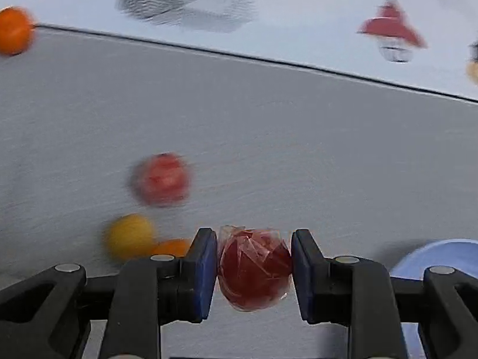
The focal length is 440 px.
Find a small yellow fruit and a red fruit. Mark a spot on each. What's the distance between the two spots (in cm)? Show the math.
Small yellow fruit: pixel (130, 235), depth ≈ 22.7 cm
Red fruit: pixel (255, 267), depth ≈ 14.3 cm
Difference in the image plane ≈ 6.9 cm
Depth difference = 22.7 - 14.3 = 8.4 cm
Total distance = √(difference in the image plane² + depth difference²) = √(6.9² + 8.4²) = 10.9 cm
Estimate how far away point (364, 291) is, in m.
0.089
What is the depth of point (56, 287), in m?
0.080
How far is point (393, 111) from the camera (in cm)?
38.5
